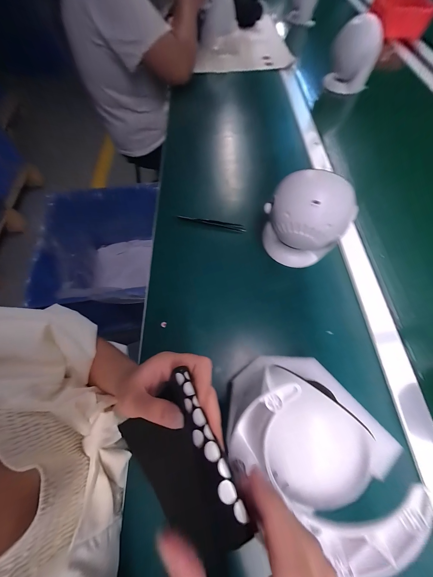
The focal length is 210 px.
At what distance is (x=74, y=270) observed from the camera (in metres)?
0.702

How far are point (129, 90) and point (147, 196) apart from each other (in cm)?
35.9

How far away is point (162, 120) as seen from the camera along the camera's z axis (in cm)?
77.5

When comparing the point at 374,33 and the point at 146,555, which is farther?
the point at 374,33

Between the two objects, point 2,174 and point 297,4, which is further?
point 2,174

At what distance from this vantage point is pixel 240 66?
0.743 metres

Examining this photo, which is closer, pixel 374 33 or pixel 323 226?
pixel 323 226

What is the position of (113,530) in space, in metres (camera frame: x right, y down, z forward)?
(-0.101, 0.237, 0.205)

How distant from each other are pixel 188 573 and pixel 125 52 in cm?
92.5

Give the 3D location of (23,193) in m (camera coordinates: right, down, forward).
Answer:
(-1.199, -0.589, 1.301)

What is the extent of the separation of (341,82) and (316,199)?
2.154 ft

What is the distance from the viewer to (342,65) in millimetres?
604

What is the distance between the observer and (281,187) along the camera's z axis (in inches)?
12.14

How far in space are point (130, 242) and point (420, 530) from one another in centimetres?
97.9

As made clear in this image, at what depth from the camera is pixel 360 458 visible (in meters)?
0.156

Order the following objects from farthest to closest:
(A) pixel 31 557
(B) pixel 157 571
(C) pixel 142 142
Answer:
1. (C) pixel 142 142
2. (B) pixel 157 571
3. (A) pixel 31 557

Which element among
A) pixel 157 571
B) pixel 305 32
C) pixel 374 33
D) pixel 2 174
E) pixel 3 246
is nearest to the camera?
pixel 157 571

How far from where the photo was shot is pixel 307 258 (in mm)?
365

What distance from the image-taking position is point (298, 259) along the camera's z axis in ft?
1.212

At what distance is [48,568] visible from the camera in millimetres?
154

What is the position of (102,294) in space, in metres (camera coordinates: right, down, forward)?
(-0.289, 0.014, 0.535)

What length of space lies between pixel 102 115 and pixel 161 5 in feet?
3.447
